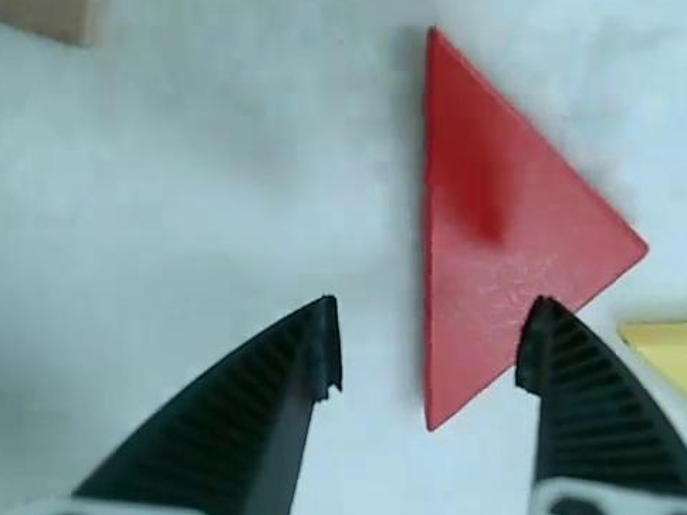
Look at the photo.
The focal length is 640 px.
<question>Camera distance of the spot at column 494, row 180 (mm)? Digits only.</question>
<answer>139</answer>
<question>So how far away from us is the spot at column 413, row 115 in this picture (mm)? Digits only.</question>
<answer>136</answer>
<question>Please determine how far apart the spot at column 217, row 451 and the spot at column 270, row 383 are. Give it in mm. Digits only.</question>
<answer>16</answer>
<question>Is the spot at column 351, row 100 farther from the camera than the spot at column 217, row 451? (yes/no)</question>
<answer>Yes.</answer>
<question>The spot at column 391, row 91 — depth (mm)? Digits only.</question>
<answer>133</answer>
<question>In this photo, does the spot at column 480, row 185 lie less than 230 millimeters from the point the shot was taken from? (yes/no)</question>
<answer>Yes.</answer>
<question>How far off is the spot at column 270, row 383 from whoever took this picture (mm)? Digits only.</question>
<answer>105</answer>
